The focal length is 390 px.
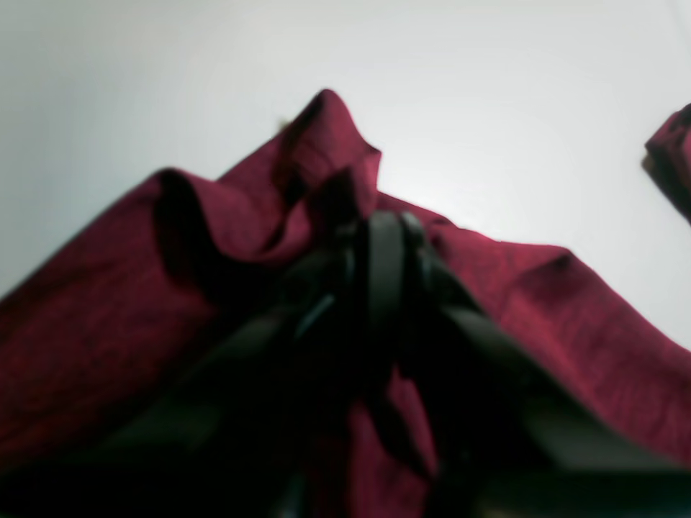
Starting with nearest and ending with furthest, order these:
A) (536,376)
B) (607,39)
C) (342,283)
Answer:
(536,376), (342,283), (607,39)

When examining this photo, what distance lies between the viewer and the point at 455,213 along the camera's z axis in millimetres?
143

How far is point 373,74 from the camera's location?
14.8cm

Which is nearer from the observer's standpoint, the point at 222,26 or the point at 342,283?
the point at 342,283

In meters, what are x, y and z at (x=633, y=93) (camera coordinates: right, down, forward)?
(0.155, -0.089, 0.200)

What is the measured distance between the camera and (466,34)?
0.559 feet

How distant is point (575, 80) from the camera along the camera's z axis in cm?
18.6

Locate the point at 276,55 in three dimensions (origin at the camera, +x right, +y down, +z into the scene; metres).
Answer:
(-0.023, -0.071, 0.138)

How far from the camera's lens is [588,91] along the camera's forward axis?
0.615ft

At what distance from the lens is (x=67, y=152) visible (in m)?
0.11

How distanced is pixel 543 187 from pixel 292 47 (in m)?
0.11

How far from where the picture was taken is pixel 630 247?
166 mm

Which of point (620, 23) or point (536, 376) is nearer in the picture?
point (536, 376)

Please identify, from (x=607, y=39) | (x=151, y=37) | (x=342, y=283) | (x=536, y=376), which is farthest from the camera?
(x=607, y=39)

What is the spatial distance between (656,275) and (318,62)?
171 millimetres

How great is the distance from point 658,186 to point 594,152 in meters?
0.04

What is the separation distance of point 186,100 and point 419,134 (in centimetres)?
8.0

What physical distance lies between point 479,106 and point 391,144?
0.05m

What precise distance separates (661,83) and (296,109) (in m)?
0.22

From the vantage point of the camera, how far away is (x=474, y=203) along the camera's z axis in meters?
0.15

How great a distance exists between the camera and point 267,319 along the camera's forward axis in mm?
79

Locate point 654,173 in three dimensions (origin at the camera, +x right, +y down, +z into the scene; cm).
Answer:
(15.7, -4.4, 18.7)
